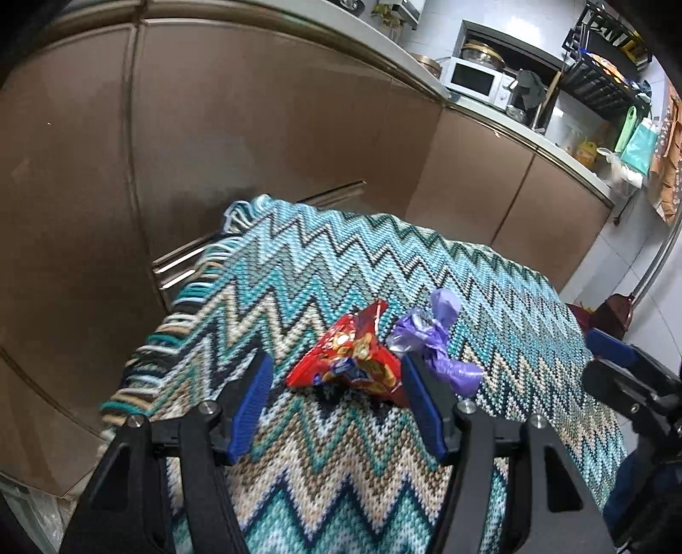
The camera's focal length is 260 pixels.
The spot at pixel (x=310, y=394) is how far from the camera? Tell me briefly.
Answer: In this image, the depth of the spot at pixel (x=310, y=394) is roughly 175mm.
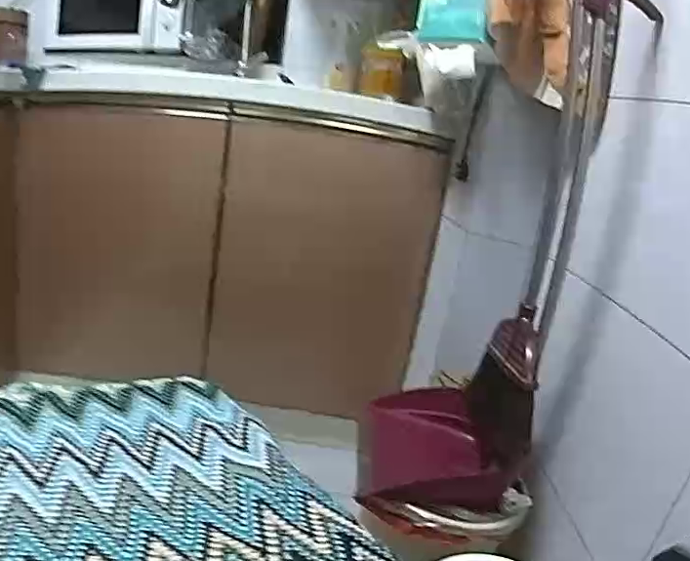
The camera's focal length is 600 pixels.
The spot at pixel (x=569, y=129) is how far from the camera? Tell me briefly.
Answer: In this image, the depth of the spot at pixel (x=569, y=129) is roughly 761mm.
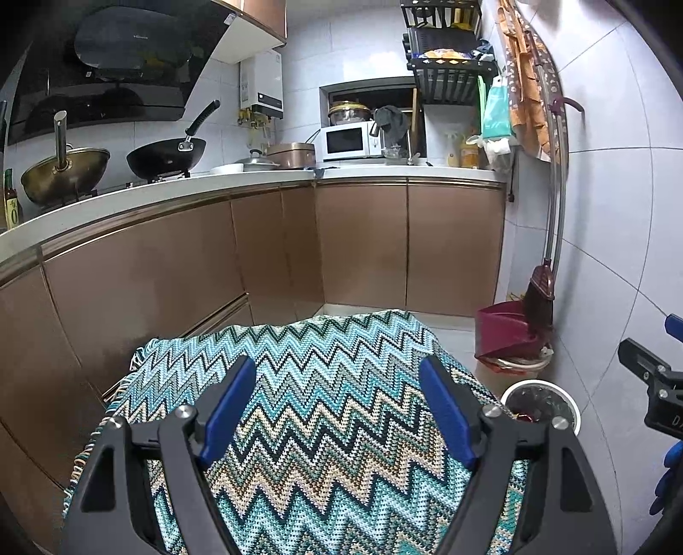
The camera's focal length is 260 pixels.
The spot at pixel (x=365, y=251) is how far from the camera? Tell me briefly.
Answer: In this image, the depth of the spot at pixel (x=365, y=251) is roughly 1257mm.
